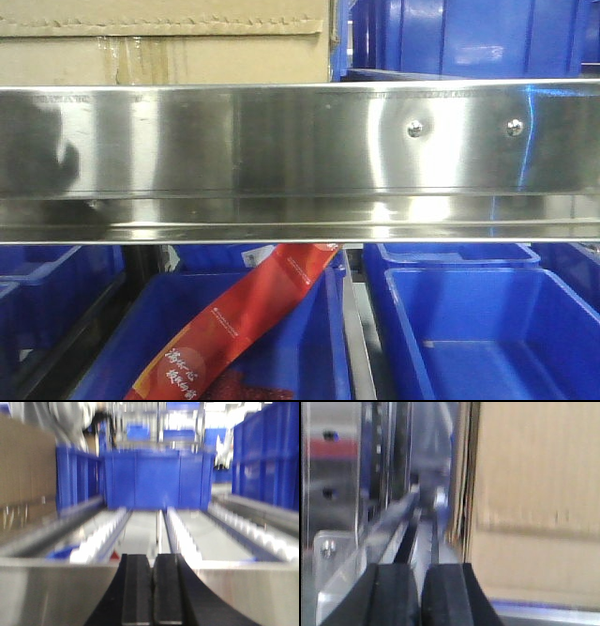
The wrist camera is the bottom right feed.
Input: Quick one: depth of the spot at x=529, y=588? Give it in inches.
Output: 11.8 in.
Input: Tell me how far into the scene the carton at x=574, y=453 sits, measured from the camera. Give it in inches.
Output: 11.1 in.
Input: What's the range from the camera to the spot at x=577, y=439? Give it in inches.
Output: 11.0 in.
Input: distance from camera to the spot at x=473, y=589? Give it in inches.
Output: 3.7 in.
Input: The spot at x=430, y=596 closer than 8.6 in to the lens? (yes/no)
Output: Yes.
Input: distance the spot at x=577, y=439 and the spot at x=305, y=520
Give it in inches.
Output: 8.8 in.
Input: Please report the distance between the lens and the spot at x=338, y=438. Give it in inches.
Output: 12.2 in.
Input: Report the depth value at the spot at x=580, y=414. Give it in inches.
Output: 10.9 in.
